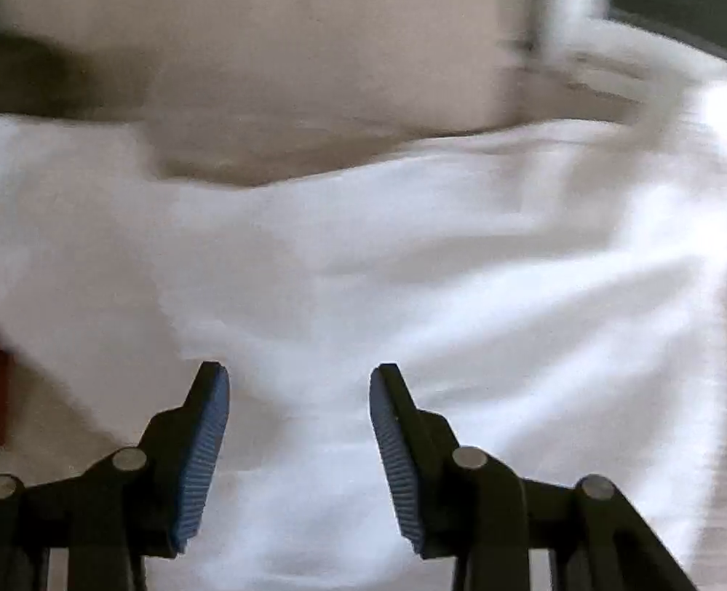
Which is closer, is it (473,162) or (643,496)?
(643,496)

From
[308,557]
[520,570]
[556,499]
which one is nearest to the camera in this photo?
[520,570]

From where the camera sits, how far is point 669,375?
0.630ft

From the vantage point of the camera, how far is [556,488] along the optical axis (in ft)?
0.258

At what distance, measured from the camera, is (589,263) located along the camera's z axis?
208 mm

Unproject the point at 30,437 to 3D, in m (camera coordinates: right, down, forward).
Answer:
(-0.192, 0.091, 0.202)

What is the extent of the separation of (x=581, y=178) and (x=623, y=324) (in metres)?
0.086

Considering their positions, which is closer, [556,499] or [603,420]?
[556,499]

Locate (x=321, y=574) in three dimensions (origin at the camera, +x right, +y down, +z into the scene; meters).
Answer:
(-0.013, 0.119, 0.164)

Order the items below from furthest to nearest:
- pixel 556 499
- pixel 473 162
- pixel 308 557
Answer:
pixel 473 162, pixel 308 557, pixel 556 499

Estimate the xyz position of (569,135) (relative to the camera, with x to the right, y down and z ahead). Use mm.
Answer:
(130, -93, 242)

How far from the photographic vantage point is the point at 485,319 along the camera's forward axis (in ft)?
0.653

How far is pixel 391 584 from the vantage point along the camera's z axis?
161 millimetres

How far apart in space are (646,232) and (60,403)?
13.51 inches

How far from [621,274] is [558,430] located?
88 mm

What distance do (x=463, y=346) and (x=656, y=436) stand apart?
116mm

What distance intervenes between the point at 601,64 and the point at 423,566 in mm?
333

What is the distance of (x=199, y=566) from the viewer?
0.529 ft

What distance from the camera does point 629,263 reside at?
0.690 feet

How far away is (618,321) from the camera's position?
0.663 ft

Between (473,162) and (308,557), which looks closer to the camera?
(308,557)

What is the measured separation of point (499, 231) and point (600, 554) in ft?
0.585

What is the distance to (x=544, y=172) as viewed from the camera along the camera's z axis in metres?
0.232
